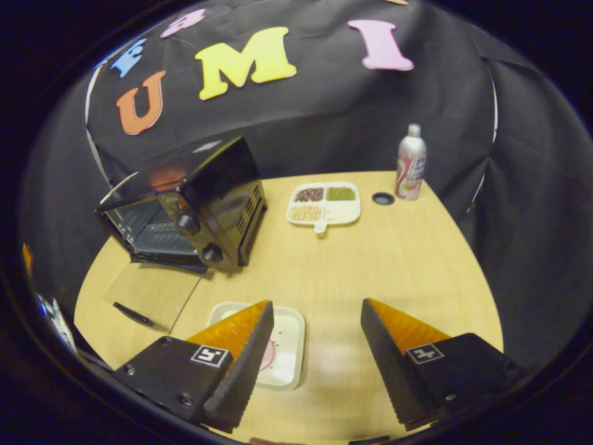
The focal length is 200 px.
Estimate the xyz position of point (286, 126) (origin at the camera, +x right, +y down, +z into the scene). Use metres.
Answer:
(-0.038, -0.349, 0.567)

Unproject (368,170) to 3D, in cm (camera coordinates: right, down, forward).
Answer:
(24.8, -20.7, 63.8)

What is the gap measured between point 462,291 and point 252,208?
43.0 centimetres

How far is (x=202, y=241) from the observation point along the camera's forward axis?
28.2 centimetres

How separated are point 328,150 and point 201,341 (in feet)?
2.133

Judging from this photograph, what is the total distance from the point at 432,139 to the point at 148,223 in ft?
3.051

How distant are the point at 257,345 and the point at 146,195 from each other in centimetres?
28.3

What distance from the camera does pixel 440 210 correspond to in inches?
13.93

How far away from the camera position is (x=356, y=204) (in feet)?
1.340

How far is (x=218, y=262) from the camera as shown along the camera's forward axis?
1.014ft

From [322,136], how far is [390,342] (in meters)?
0.632

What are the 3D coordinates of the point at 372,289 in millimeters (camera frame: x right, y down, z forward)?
(111, 114, 264)

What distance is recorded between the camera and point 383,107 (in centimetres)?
47.2

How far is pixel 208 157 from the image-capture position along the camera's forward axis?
278 millimetres

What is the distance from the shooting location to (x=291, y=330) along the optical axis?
0.781 feet

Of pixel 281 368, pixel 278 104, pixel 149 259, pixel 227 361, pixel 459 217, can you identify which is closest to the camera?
pixel 227 361

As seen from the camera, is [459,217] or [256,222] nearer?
[256,222]

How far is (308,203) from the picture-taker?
44.9 centimetres

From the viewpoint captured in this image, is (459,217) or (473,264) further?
(459,217)

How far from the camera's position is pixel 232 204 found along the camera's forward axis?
1.068ft

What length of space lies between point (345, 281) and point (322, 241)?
0.103m

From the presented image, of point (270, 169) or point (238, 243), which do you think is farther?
point (270, 169)

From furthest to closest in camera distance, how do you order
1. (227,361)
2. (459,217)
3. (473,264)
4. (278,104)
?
(459,217) → (278,104) → (473,264) → (227,361)
